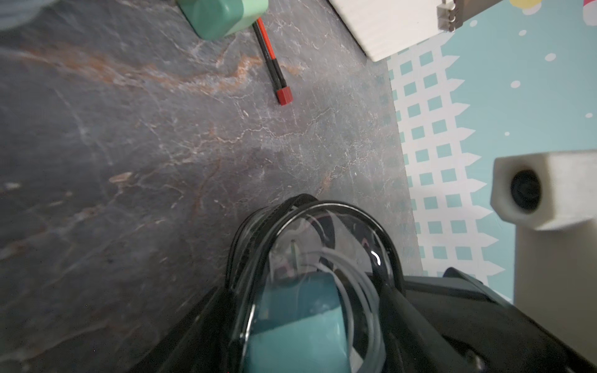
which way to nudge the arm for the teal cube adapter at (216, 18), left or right Compared with the jaws, the teal cube adapter at (216, 18) is off to the left.
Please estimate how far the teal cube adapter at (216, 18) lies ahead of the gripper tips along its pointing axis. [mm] Moving straight along its axis, the tool tip reaches the level of the teal cube adapter at (216, 18) after 64 mm.
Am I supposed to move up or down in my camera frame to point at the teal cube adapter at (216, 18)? To point straight at the teal cube adapter at (216, 18), the robot's hand shifts in its camera picture up.
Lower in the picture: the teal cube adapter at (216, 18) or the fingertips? In the picture, the fingertips appear lower than the teal cube adapter at (216, 18).
